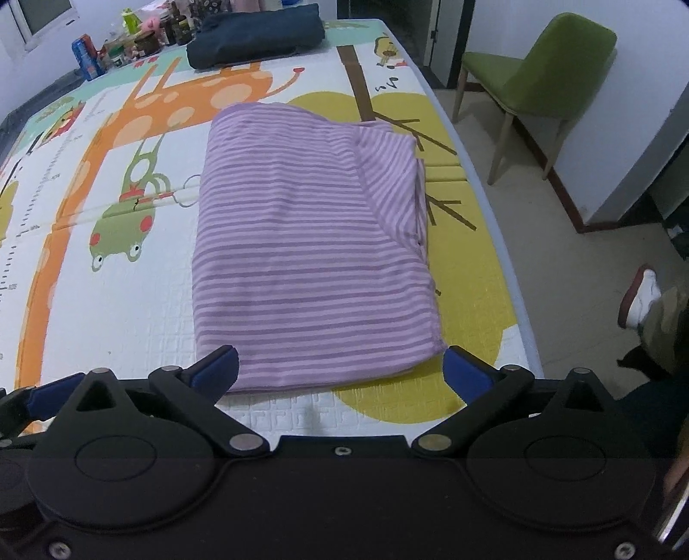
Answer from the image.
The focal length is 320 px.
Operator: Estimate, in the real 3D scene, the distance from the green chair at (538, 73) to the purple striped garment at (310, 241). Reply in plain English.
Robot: It comes to 1097mm.
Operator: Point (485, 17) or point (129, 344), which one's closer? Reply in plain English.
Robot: Point (129, 344) is closer to the camera.
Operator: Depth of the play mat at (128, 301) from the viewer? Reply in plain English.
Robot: Roughly 293mm.
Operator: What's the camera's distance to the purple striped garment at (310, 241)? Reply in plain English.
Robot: 277mm.
